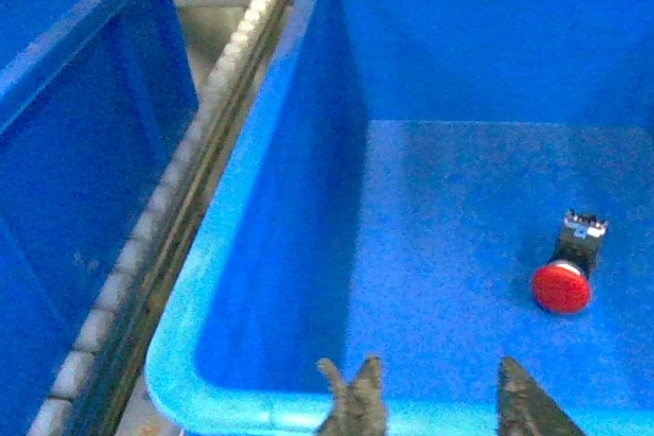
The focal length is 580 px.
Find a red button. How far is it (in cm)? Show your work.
Location: (559, 289)
Opposite edges: (533, 279), (588, 301)
Apparent span = √((588 − 533)² + (301 − 279)²) = 59 px
Real span ≈ 3.8 cm
Depth = focal length × real span / apparent span = 580 × 3.8 / 59 = 37.4 cm
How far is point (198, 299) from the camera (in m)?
0.19
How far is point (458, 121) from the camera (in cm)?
59.2
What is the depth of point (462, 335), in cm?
39.1
